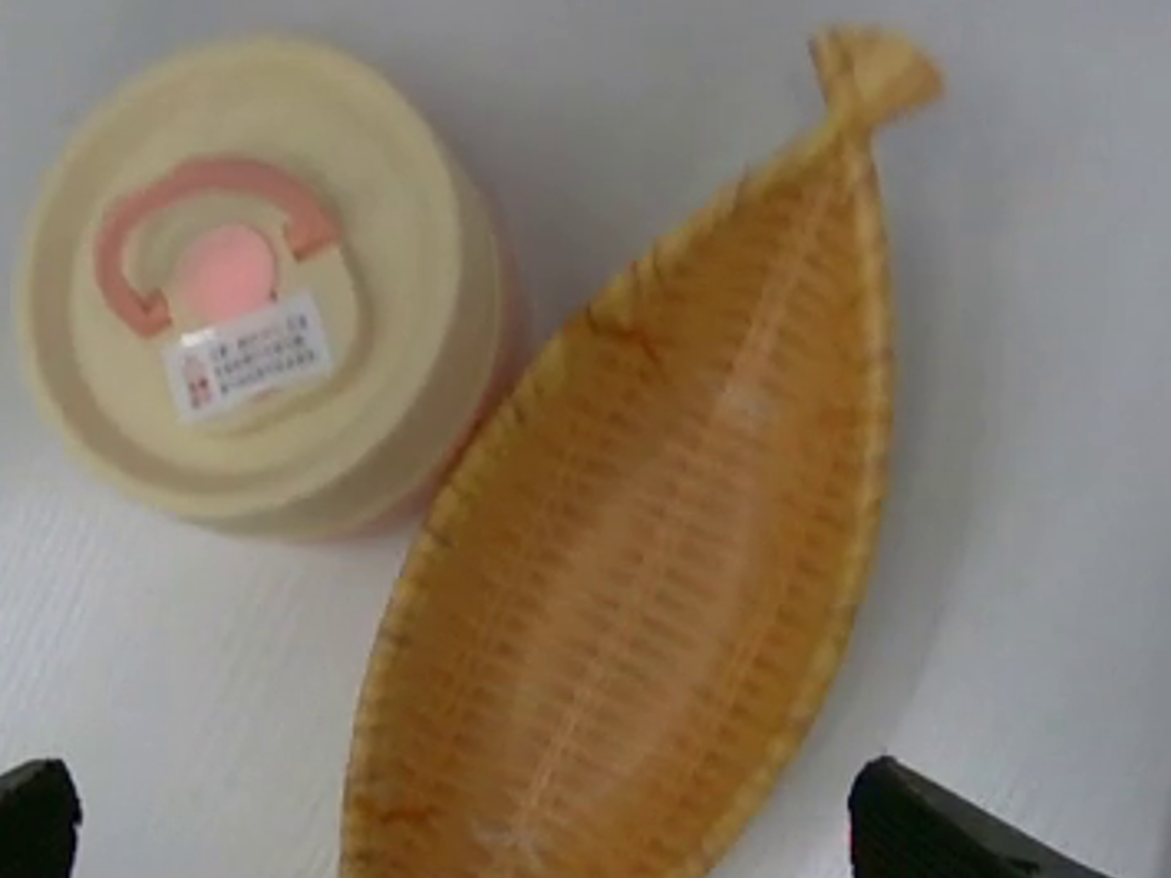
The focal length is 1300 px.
The cream plastic lid at (255,189) width? (in cm) Round it.
The real width of the cream plastic lid at (255,189) is roughly 12 centimeters.
At what distance from the camera does the cream plastic lid at (255,189) appear? (in cm) Round it.
The distance from the camera to the cream plastic lid at (255,189) is 30 centimeters.
